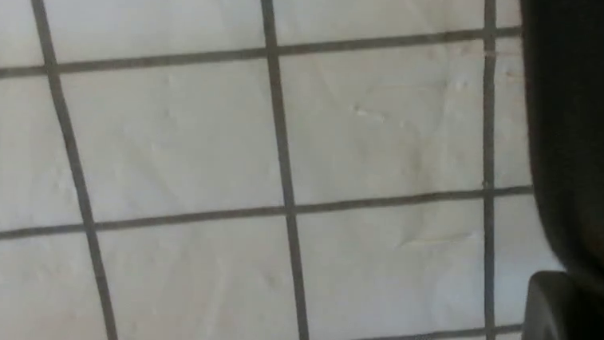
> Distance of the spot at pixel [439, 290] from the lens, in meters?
0.186 meters
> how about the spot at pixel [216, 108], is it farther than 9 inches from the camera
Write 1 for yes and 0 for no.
0
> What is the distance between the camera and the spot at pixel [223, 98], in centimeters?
16.6 centimeters
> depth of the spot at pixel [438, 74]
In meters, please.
0.164 meters
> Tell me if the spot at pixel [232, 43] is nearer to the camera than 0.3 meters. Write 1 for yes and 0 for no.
1
